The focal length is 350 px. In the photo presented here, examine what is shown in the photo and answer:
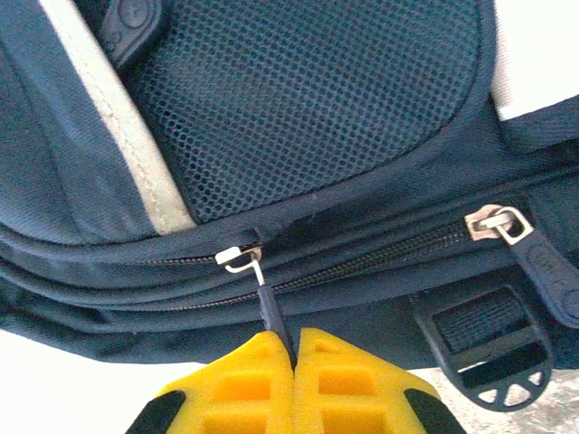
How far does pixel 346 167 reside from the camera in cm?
10.0

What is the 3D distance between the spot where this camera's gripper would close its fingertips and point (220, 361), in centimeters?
2.5

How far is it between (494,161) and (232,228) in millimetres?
85

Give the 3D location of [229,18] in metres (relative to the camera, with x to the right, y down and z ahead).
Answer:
(-0.018, -0.057, 0.101)

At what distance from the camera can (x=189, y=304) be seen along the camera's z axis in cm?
13.5

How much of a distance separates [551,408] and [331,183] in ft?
0.413

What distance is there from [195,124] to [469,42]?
0.263ft

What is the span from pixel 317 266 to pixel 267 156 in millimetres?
44

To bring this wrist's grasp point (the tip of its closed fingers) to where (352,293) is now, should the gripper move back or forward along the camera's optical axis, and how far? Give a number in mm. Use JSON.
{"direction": "forward", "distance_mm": 35}

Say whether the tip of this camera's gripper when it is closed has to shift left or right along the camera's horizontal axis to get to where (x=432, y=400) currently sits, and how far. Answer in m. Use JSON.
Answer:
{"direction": "right", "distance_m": 0.023}

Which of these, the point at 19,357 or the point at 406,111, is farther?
the point at 19,357

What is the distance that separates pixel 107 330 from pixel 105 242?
6.4cm

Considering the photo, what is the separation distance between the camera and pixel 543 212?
115mm

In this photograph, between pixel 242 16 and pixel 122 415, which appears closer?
pixel 242 16

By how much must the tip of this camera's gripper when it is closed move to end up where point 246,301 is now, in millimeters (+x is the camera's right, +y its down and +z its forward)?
(-18, -3, 43)

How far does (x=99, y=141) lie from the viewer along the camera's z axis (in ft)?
0.339

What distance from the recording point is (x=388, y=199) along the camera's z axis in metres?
0.116

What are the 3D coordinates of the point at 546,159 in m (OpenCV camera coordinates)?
(0.082, -0.018, 0.113)

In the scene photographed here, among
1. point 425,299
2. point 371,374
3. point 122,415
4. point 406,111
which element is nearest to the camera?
point 371,374

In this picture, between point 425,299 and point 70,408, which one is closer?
point 425,299

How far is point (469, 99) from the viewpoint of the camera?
0.314 feet

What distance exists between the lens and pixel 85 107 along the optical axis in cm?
10.3

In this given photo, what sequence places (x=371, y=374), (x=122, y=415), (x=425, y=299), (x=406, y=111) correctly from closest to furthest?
(x=371, y=374), (x=406, y=111), (x=425, y=299), (x=122, y=415)

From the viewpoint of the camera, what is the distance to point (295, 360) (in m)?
0.077

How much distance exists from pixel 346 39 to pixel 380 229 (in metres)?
0.060

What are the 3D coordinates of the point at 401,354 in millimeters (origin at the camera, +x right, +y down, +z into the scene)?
(44, 55, 140)

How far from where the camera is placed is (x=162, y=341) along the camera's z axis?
6.15 inches
